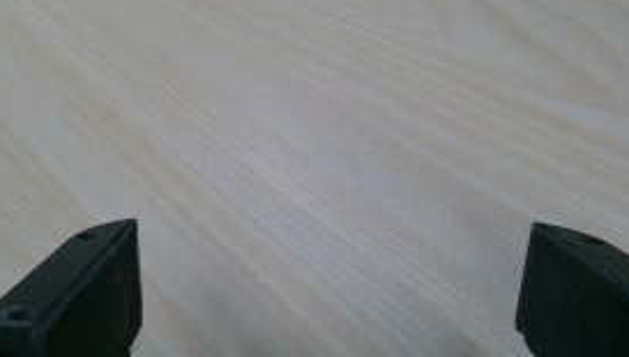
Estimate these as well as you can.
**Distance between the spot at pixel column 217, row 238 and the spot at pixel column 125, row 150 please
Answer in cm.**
They're about 4.8 centimeters apart.

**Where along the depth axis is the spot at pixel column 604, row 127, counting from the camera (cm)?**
The camera is 15.4 centimeters from the spot at pixel column 604, row 127.

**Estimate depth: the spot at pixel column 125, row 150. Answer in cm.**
Close to 16.1 centimeters.

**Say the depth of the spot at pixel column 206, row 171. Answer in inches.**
That's 6.1 inches.

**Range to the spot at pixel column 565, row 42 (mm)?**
The depth is 174 millimeters.

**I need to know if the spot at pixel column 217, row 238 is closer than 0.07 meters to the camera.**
no

